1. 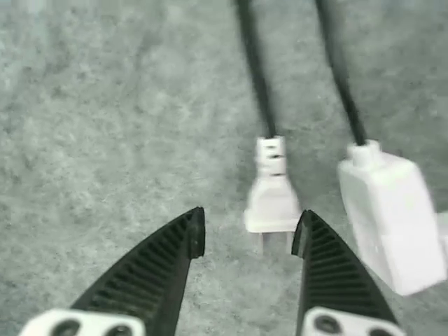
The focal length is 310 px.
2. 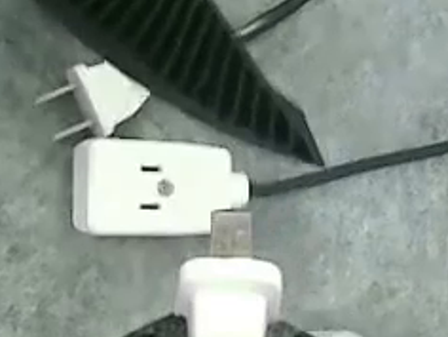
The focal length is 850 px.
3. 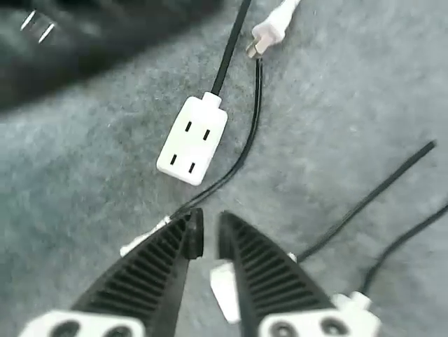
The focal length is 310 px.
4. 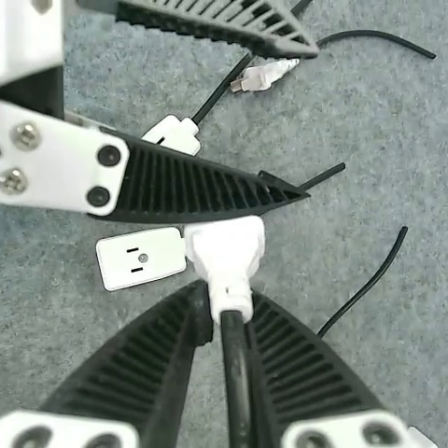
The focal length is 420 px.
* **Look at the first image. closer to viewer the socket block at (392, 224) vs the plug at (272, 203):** the socket block
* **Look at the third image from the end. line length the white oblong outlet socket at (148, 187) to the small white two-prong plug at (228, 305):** 155 millimetres
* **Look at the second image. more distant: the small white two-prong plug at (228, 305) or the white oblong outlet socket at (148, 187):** the white oblong outlet socket
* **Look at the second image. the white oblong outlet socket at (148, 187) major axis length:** 58 millimetres
